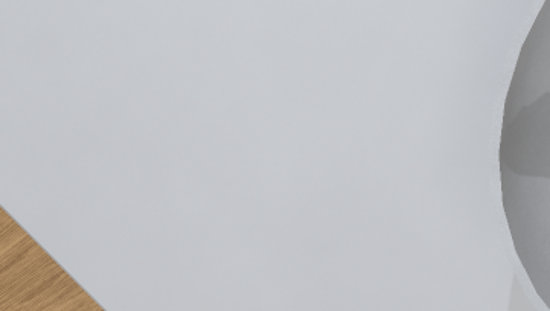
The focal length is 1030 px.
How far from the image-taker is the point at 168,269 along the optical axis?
357mm

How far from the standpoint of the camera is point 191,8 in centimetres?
31.8

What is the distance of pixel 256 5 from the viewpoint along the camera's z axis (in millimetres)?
315

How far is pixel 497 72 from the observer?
0.315m

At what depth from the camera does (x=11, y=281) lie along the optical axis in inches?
49.30

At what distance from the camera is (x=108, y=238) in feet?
1.163
